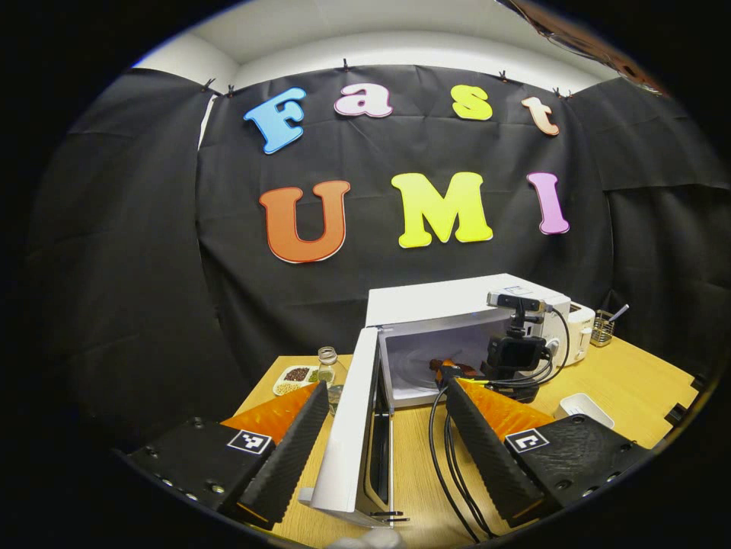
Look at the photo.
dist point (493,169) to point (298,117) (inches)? 29.9 inches
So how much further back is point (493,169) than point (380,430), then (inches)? 16.1 inches
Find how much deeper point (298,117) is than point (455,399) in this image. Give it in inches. 22.7 inches
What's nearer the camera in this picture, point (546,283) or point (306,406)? point (306,406)
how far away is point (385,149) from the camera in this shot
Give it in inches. 29.0 inches
